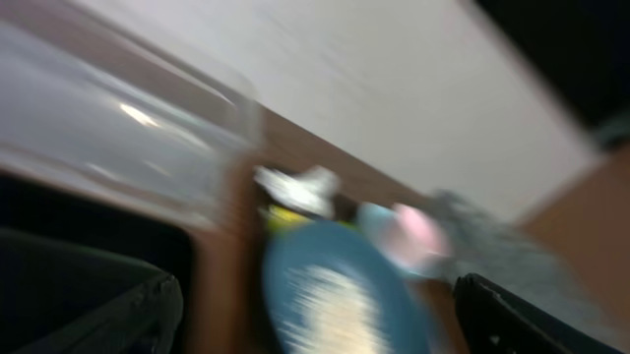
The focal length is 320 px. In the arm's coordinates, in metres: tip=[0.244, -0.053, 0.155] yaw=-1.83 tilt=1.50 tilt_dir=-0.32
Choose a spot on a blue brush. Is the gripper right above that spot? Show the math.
Blue brush: at (335, 295)
Where the gripper would land: below the image
Error right in the image ≈ 0.149 m
Error up in the image ≈ 0.168 m
Image right, in the arm's axes = (cos(yaw), sin(yaw)) = (cos(-1.83), sin(-1.83)) = (-0.256, -0.967)
Image up, in the arm's axes = (-sin(yaw), cos(yaw)) = (0.967, -0.256)
Move = error right × image right + error up × image up = 0.149 × (-0.256, -0.967) + 0.168 × (0.967, -0.256) = (0.124, -0.187) m
Target = tip + move = (0.244, -0.053) + (0.124, -0.187) = (0.368, -0.240) m
Length of the move = √(0.124² + (-0.187)²) = 0.224 m
Lined up (within 0.02 m)? 0.224 ≥ 0.02, so no
